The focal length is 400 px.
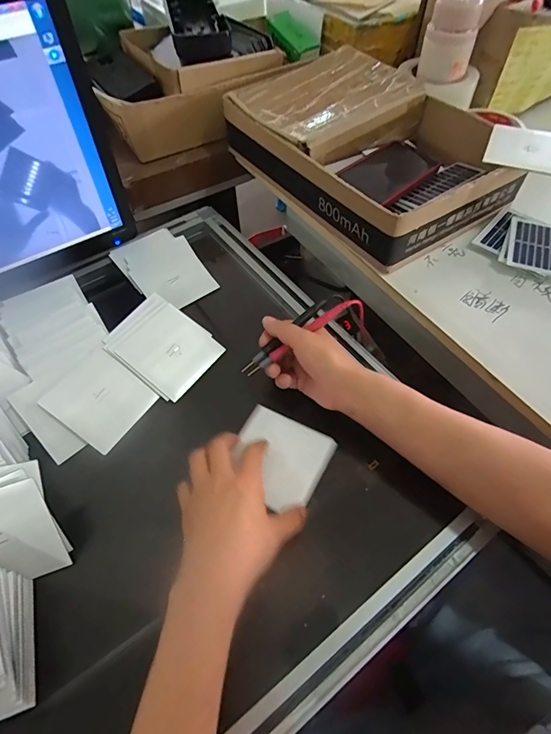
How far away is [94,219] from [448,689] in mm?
692

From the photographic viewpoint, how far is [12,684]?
0.930 feet

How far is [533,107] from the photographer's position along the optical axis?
0.669m

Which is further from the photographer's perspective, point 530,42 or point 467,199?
point 530,42

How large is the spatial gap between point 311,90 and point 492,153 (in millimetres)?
278

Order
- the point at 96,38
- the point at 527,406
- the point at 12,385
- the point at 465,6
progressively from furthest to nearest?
1. the point at 96,38
2. the point at 465,6
3. the point at 12,385
4. the point at 527,406

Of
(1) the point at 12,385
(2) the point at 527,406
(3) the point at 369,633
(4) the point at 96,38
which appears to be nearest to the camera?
(3) the point at 369,633

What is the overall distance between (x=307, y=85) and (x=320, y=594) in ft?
2.555

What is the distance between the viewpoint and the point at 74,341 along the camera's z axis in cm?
46.0

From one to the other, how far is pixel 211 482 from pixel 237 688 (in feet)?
1.327

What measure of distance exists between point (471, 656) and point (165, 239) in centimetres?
65.5

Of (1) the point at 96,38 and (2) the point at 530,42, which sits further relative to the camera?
(1) the point at 96,38

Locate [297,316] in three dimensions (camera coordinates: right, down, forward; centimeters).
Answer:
(2.9, -6.7, 52.6)

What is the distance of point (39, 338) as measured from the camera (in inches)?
18.17

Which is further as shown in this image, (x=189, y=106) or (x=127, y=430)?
(x=189, y=106)

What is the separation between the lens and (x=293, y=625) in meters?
0.619

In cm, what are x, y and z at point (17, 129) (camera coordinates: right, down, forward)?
(-26.5, -24.4, 41.1)

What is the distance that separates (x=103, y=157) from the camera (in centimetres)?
48.1

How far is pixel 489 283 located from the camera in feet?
1.477

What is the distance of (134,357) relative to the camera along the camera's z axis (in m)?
0.452

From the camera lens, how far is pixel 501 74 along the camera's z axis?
0.579 meters

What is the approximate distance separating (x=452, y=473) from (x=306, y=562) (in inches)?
16.37

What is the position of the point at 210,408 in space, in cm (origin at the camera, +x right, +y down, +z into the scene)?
(-7.5, 4.8, 46.2)
